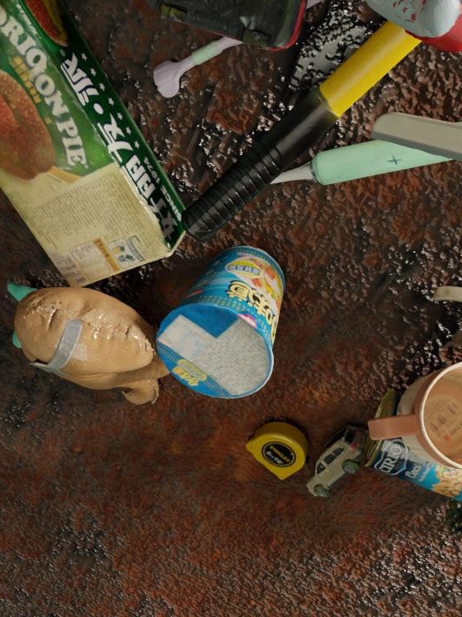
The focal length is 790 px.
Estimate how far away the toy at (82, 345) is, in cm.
73.4
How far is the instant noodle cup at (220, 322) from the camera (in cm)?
66.8
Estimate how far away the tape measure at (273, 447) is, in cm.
80.2
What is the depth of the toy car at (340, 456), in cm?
78.5
